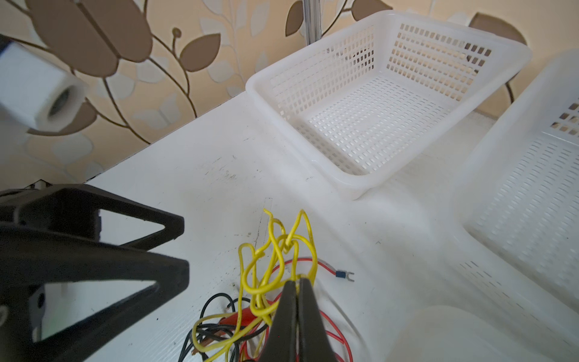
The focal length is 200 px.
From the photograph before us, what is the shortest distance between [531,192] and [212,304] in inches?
17.22

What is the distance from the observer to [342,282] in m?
0.245

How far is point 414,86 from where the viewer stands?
1.352 feet

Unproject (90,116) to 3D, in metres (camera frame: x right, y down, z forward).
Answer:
(-0.414, -0.110, 0.405)

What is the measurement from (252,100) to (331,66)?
0.621ft

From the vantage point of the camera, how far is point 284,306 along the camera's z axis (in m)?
0.075

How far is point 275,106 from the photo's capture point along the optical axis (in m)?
0.367

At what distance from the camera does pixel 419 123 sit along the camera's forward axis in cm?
36.3

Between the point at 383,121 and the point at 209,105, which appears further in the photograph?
the point at 209,105

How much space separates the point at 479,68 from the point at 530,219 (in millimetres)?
226

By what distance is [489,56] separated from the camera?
31.3 cm

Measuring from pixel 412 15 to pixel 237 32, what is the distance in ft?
1.253

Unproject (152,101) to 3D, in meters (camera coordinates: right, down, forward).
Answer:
(-0.326, -0.157, 0.459)

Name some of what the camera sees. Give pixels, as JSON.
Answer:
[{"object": "yellow cable", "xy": [272, 251]}]

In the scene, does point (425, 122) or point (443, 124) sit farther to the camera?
point (425, 122)

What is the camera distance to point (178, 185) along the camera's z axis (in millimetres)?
363

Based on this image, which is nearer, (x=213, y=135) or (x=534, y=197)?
(x=534, y=197)

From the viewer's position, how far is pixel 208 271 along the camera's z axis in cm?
27.3
